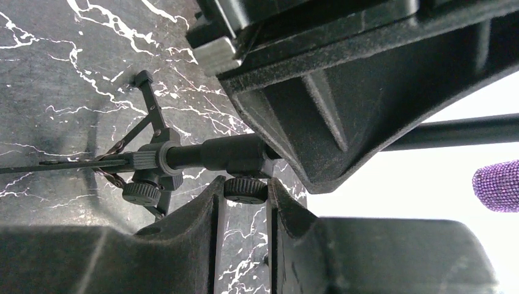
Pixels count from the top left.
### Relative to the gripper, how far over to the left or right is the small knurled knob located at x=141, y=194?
6.2 cm left to line up with the small knurled knob located at x=141, y=194.

